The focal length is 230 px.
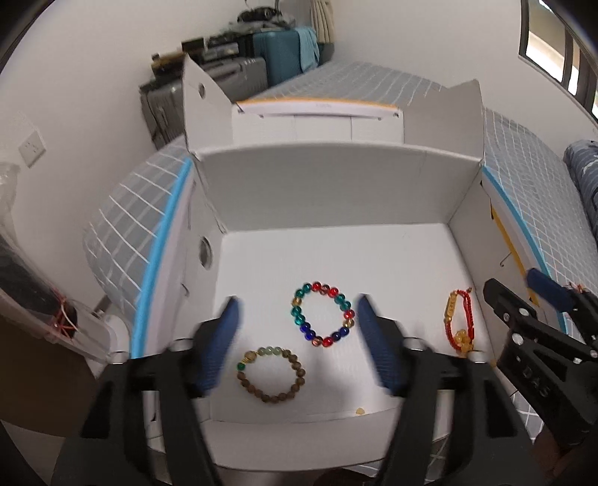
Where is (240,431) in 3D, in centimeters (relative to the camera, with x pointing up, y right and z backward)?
(-17.2, -5.3, -15.6)

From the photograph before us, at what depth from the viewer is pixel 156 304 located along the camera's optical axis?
0.390 feet

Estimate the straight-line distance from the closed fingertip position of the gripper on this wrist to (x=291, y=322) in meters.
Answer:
0.098

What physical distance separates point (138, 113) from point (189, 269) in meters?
0.802

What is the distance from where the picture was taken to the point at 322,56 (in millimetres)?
968

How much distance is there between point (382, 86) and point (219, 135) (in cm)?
79.8

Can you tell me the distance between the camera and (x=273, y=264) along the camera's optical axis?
0.852 ft

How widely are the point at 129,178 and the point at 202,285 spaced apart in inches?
14.14

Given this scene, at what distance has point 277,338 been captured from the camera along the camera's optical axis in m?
0.211

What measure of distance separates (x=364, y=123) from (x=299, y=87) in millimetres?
470

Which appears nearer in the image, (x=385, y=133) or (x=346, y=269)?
(x=346, y=269)

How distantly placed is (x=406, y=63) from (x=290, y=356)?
1.283 meters

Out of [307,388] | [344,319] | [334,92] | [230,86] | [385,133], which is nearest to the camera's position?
[307,388]

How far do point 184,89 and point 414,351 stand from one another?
0.263 m

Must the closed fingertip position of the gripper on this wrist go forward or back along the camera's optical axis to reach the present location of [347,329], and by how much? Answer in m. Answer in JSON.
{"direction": "forward", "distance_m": 0.078}

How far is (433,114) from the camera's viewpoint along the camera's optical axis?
0.942 ft

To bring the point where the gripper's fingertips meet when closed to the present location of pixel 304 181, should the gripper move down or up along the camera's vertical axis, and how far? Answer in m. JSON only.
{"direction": "up", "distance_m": 0.100}

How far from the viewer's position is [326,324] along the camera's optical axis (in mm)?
216

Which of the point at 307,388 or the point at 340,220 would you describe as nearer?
the point at 307,388

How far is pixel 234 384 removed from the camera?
18.4 cm

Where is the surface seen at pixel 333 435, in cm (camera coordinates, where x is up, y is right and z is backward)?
(-17.4, 3.3, -15.6)

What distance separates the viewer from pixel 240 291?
240 millimetres

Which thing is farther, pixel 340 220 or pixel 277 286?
pixel 340 220

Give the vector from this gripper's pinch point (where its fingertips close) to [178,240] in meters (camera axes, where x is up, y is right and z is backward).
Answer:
(0.039, -0.088, -0.024)

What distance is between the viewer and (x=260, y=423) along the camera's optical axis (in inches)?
6.44

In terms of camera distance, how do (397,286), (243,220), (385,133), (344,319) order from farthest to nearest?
(385,133), (243,220), (397,286), (344,319)

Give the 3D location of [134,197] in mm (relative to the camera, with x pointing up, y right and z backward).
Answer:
(86, -293, -331)
